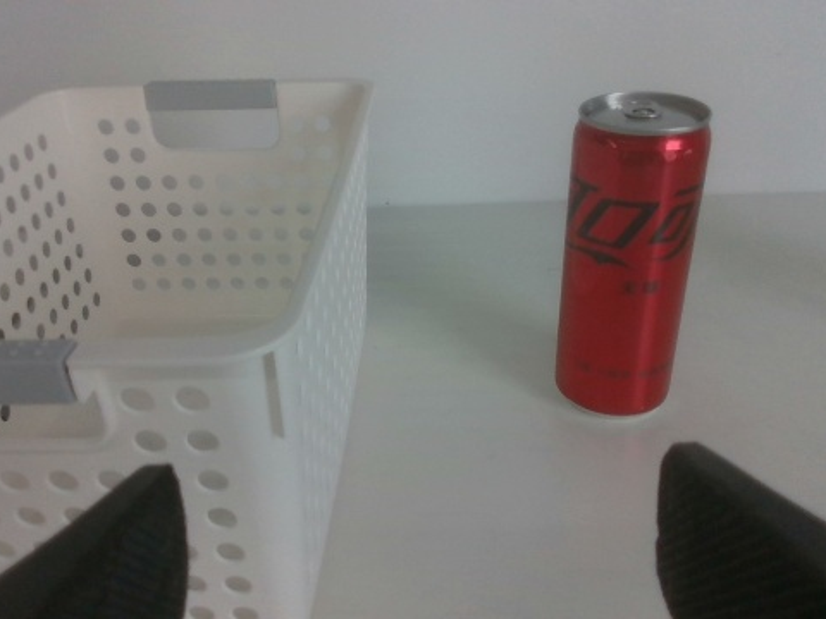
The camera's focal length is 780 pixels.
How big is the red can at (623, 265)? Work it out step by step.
Physical span ≈ 15.0 cm
Opposite edges: (603, 414), (648, 94)
Span in the image = √((648 - 603)² + (414 - 94)²) = 323 px
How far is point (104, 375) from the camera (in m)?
0.199
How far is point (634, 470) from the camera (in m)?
0.351
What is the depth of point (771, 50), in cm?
57.0
